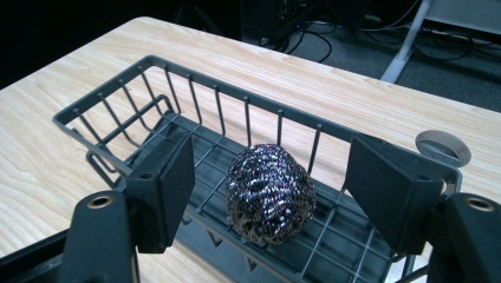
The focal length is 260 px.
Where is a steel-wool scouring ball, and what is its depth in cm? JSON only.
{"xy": [272, 201], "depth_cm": 13.3}
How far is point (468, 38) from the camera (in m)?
1.50
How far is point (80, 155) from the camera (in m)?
0.28
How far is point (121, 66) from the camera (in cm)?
39.5
